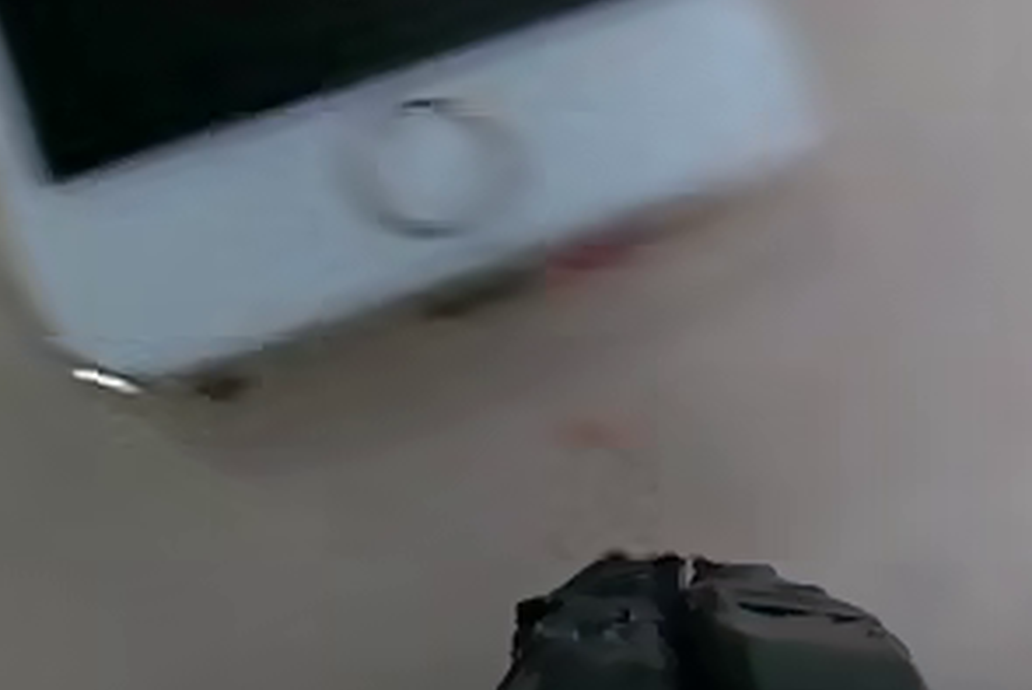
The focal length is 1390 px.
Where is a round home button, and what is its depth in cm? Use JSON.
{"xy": [442, 162], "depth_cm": 10.6}
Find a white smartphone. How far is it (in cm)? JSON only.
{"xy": [330, 110], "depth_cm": 10.6}
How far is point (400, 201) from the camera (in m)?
0.105
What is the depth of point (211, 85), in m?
0.105
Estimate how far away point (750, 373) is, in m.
0.109
